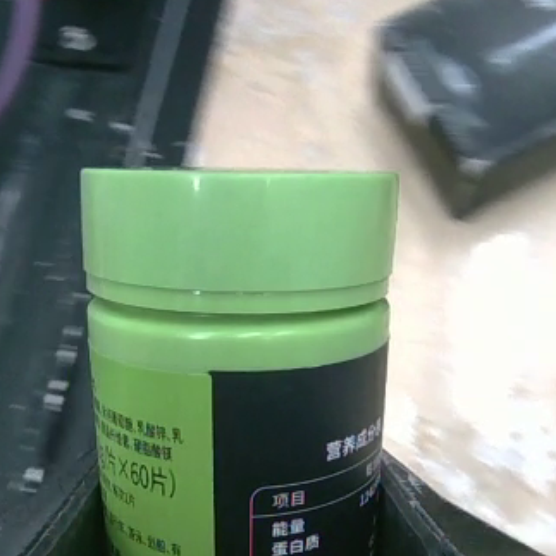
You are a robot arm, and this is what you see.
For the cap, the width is 1.8 cm.
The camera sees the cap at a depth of 8.7 cm.
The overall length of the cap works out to 4.5 cm.
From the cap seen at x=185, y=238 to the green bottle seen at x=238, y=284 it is 0.9 cm.
